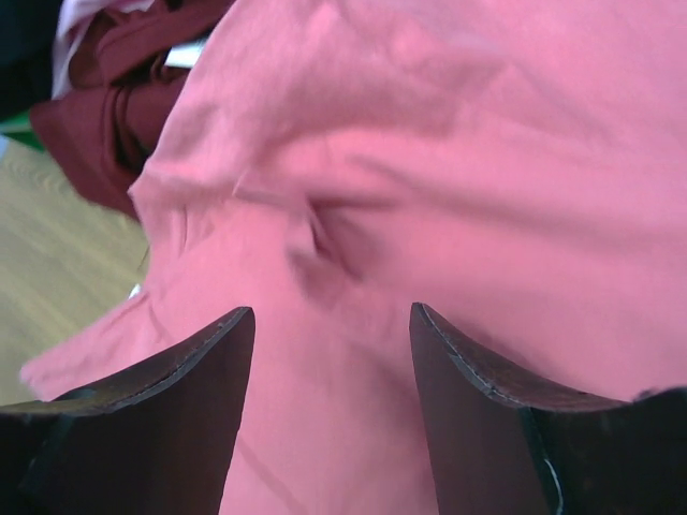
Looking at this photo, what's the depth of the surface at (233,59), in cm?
18.0 centimeters
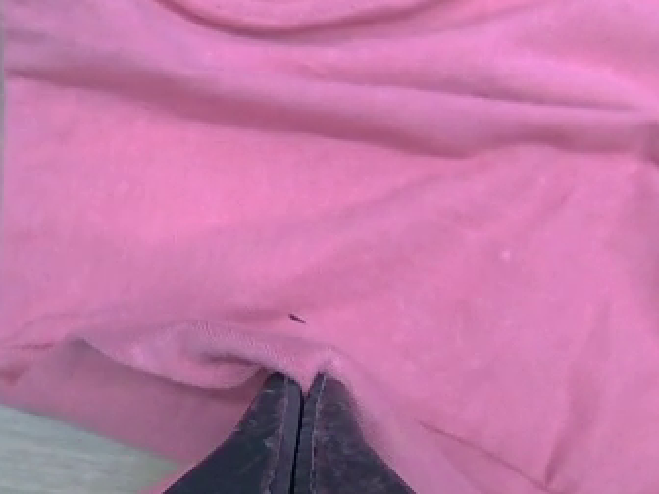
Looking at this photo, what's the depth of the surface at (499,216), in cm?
24.4 centimeters
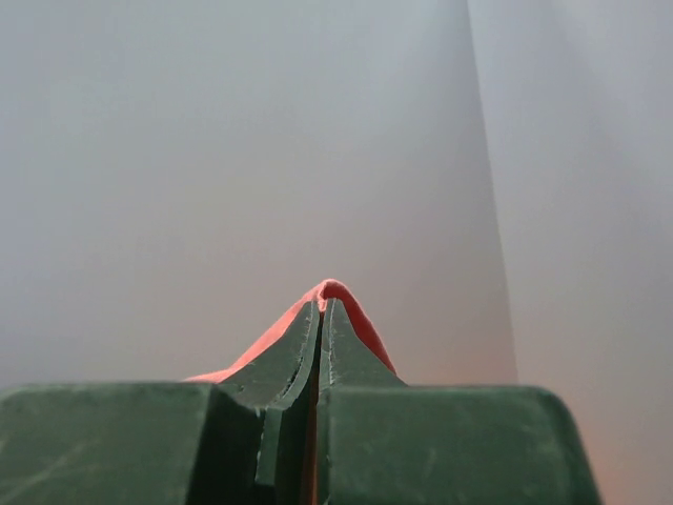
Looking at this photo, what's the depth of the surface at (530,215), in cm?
65.8 centimeters
